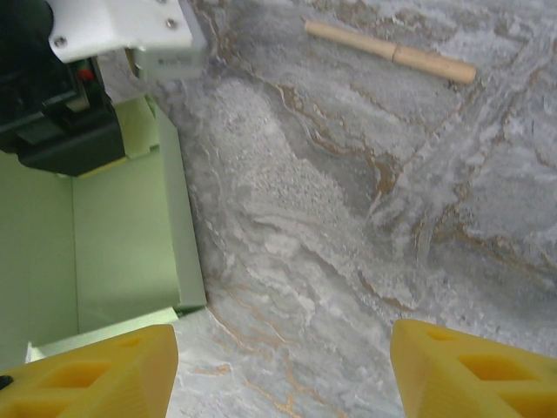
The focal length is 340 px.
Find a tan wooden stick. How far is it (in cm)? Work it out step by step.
Location: (392, 52)
Edges: (305, 23), (476, 76)
Apparent size = √((476 - 305)² + (76 - 23)²) = 179 px
Physical size ≈ 13.8 cm
Depth = focal length × physical size / apparent size = 340 × 13.8 / 179 = 26.2 cm
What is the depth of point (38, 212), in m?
0.24
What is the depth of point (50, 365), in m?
0.07
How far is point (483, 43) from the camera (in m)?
0.25
